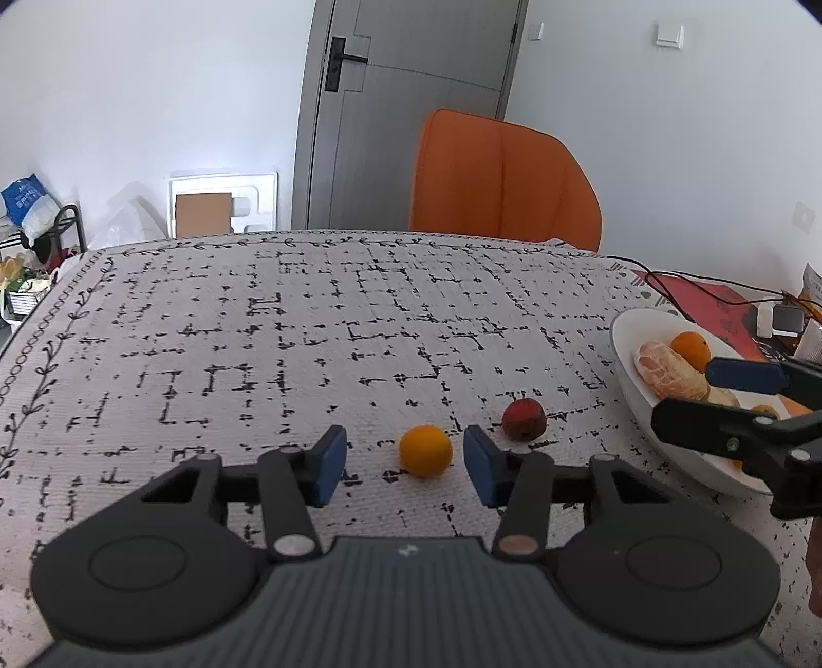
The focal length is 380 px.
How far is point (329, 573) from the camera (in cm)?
5.2
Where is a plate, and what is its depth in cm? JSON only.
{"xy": [632, 328], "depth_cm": 27.2}
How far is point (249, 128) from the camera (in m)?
1.244
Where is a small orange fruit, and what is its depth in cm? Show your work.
Pixel: (426, 453)
Endpoints: (399, 451), (452, 451)
Size in the image = 452 - 399 = 53 px
Real size ≈ 2.4 cm
Distance from the camera = focal length × real size / size in the image = 380 × 2.4 / 53 = 17.2 cm
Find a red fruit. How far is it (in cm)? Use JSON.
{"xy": [523, 418], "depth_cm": 19.2}
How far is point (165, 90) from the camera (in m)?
1.013
